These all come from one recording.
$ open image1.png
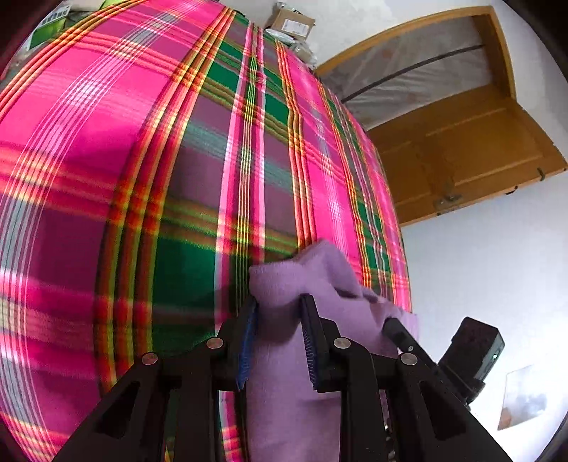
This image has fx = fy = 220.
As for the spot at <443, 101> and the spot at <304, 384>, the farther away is the spot at <443, 101>.
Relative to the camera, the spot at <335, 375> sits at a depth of 0.067 m.
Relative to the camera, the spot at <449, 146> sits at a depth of 1.051 m.
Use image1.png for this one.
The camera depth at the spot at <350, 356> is 0.070 m.
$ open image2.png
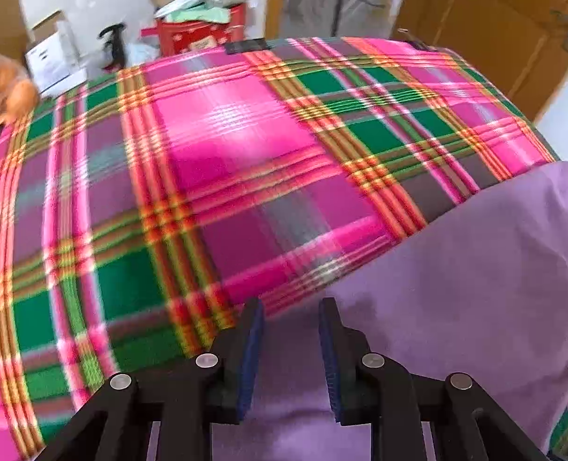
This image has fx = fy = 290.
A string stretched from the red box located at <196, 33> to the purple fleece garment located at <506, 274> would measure 0.913 m.
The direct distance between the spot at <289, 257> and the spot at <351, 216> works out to 0.046 m.
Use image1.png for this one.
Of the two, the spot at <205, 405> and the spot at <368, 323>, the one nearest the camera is the spot at <205, 405>.
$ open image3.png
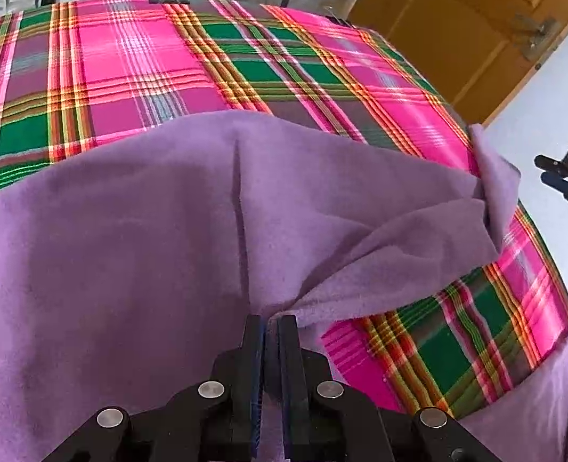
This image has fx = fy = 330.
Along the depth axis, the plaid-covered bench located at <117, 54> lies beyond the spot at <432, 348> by 0.039 m.
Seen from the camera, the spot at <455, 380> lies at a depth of 0.174 m.
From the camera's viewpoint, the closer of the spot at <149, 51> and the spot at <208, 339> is the spot at <208, 339>.
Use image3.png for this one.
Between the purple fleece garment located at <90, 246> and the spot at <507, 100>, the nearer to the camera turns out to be the purple fleece garment located at <90, 246>.
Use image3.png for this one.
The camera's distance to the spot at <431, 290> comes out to 0.187 m.
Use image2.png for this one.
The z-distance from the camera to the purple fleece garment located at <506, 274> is 0.146 m.
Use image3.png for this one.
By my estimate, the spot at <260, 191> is 0.168 m from the camera.
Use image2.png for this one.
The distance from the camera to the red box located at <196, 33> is 0.682 m.
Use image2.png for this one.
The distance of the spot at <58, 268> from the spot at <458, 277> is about 0.239 m.
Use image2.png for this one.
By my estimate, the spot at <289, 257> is 0.151 m from the camera.
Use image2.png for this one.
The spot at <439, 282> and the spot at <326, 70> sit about 0.223 m from each other.
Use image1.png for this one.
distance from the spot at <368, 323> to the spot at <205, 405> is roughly 0.179 m
